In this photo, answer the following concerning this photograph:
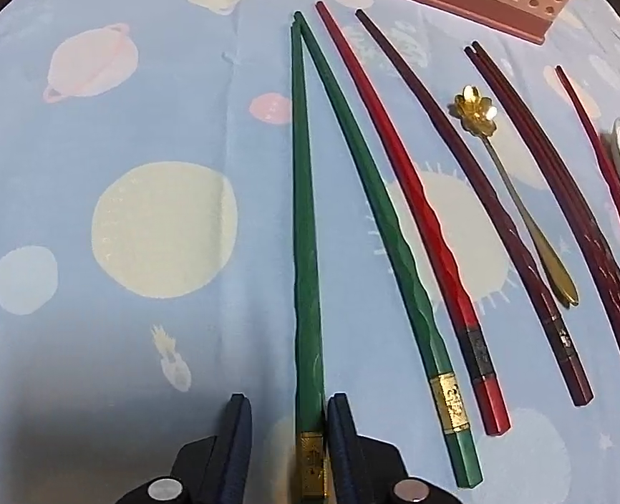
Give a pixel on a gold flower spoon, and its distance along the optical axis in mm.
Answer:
(474, 110), 204 mm

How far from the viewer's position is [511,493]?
0.414 feet

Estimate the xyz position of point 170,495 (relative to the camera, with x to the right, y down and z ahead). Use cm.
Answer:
(-2.6, 4.5, 7.0)

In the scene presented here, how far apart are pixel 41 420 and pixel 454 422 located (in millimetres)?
129

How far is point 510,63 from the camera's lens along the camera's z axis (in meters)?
0.262

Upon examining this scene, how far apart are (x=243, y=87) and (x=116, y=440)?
0.486 feet

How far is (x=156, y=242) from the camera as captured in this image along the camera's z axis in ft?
0.458

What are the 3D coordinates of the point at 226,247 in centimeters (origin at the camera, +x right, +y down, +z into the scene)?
(-2.8, -0.2, 14.5)

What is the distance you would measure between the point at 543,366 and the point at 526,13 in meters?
0.274

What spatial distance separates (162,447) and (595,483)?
167 millimetres

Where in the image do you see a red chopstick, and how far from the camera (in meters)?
(400, 170), 0.178 meters

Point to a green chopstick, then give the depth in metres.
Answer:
[307,255], 0.151 metres

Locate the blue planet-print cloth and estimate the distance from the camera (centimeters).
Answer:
[36,328], 11.6 centimeters

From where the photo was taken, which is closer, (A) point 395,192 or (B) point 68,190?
(B) point 68,190

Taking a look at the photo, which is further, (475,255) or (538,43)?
(538,43)

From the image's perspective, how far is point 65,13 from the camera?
18.6cm

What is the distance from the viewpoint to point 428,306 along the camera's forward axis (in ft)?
0.487

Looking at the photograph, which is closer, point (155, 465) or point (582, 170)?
point (155, 465)

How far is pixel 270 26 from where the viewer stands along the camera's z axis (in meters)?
0.209

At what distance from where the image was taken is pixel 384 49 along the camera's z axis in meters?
0.223

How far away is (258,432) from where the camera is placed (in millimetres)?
119
